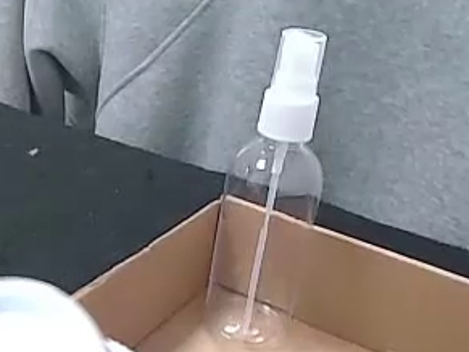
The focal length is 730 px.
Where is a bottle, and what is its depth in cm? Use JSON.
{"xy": [273, 183], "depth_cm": 30.3}
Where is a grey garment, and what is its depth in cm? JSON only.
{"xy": [132, 15], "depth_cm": 59.5}
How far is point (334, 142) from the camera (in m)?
0.608
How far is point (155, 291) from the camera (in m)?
0.340
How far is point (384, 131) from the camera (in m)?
0.590
